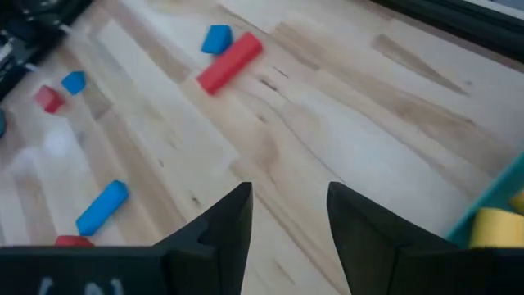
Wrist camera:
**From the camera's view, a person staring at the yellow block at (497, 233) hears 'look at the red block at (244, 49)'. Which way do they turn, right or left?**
Left.

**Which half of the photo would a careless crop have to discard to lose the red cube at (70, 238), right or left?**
Left.

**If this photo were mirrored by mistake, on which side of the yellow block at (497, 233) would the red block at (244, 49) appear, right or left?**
Right.

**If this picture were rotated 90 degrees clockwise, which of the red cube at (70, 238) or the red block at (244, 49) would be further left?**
The red cube.

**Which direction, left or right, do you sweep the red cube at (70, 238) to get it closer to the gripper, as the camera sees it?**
Right.

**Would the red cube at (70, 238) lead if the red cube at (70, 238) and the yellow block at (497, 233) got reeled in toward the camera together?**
No.

